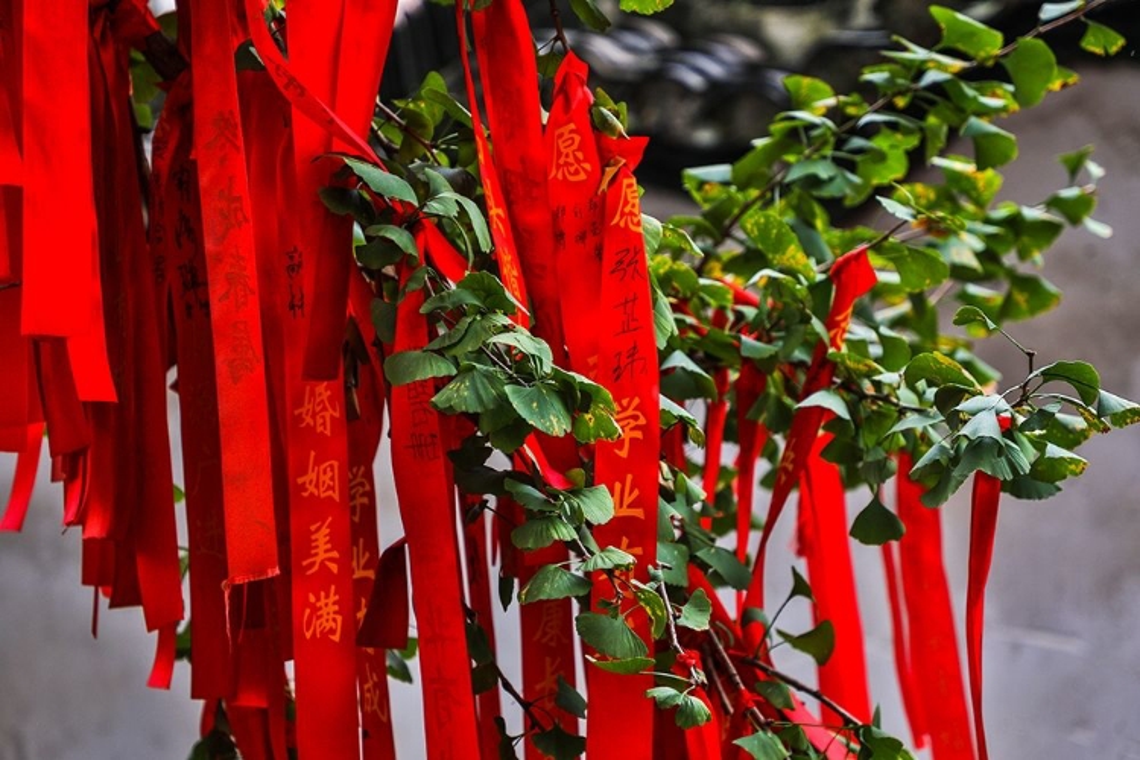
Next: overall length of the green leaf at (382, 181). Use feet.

That's around 0.2 ft.

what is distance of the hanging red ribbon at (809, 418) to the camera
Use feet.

The hanging red ribbon at (809, 418) sits about 5.6 ft away.

